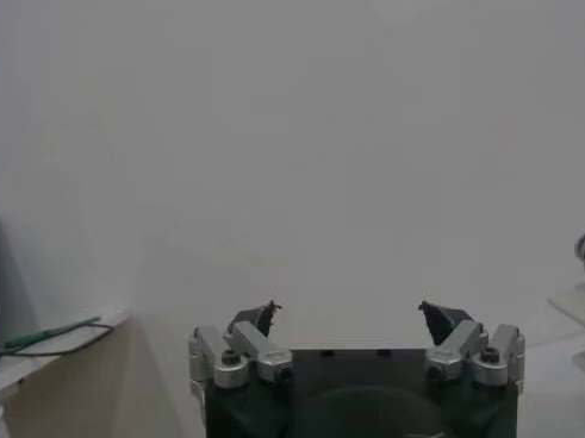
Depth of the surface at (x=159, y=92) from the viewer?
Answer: Approximately 65.5 centimeters.
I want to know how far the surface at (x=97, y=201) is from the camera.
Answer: Approximately 70.2 centimeters.
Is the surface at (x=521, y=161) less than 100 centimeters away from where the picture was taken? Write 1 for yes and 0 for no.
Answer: 1
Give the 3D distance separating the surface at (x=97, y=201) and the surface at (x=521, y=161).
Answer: Approximately 70.7 centimeters.
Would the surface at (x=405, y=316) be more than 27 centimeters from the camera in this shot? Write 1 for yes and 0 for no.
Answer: 1
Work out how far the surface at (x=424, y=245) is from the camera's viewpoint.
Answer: Approximately 63.0 centimeters.
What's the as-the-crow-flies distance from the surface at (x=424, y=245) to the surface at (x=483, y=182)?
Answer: Approximately 13.7 centimeters.
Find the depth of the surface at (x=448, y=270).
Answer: Approximately 63.1 centimeters.
